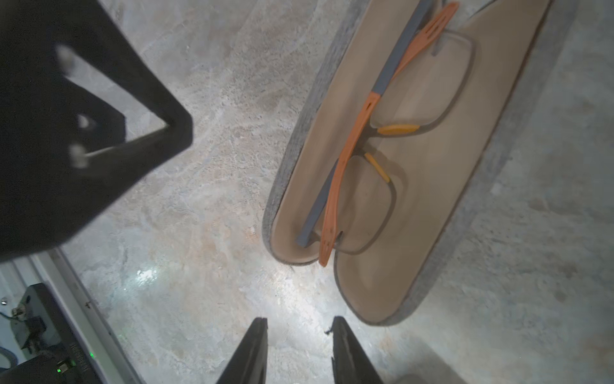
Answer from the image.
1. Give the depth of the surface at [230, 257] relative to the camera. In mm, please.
185 mm.
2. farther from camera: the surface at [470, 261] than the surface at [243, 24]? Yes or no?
No.
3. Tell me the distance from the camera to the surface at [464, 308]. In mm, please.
132 mm.
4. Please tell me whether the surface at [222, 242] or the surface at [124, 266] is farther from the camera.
The surface at [124, 266].
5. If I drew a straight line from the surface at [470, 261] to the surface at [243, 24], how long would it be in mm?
237 mm.
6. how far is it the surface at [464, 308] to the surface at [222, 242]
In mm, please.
180 mm.
